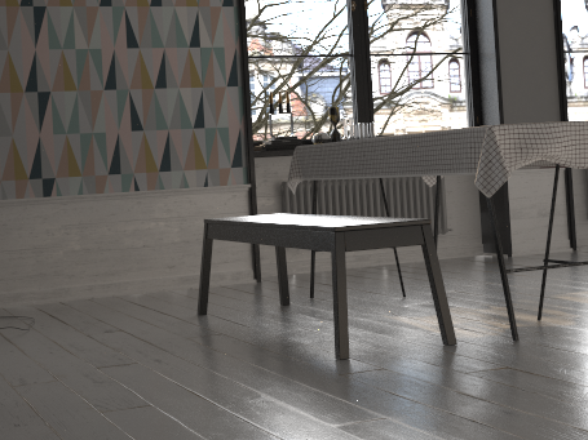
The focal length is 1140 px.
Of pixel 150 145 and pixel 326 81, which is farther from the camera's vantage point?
pixel 326 81

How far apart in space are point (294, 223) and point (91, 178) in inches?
97.2

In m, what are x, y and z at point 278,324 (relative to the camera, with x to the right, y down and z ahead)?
(-0.07, 0.45, 5.00)

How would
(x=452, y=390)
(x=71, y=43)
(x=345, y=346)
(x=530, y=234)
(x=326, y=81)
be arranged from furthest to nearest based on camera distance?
(x=326, y=81) → (x=530, y=234) → (x=71, y=43) → (x=345, y=346) → (x=452, y=390)

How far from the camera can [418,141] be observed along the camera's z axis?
15.1 feet

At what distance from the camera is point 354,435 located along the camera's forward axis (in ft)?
9.42

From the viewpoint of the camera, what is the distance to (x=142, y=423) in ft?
10.4

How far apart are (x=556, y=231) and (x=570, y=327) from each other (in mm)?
3472

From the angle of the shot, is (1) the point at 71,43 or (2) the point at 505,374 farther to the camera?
(1) the point at 71,43

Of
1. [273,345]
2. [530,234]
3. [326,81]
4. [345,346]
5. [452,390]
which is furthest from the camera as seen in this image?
[326,81]

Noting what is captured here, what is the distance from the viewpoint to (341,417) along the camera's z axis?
3.08m

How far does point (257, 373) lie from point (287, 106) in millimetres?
3522

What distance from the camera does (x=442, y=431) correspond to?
2.85 meters

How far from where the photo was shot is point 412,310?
17.0 feet

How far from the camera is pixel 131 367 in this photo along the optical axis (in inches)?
162

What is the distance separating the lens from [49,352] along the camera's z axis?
181 inches

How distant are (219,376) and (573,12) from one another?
1705 inches

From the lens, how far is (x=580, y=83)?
44.9m

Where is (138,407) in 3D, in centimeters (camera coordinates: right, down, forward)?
(-45, 55, 340)

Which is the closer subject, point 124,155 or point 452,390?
point 452,390

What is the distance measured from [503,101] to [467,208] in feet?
2.58

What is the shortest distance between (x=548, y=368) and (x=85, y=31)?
3.91 metres

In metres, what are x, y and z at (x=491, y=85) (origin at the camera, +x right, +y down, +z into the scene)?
(1.33, -0.90, 7.62)
